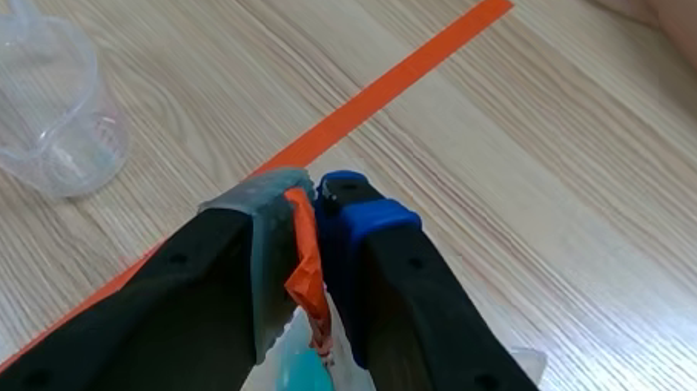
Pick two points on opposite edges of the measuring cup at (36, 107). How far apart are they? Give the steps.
Real size ≈ 9.3 cm
Endpoints: (4, 169), (78, 29)
Apparent size = √((78 - 4)² + (169 - 29)²) = 158 px
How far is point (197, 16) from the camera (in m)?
0.47
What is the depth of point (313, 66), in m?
0.44
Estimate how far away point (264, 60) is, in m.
0.45
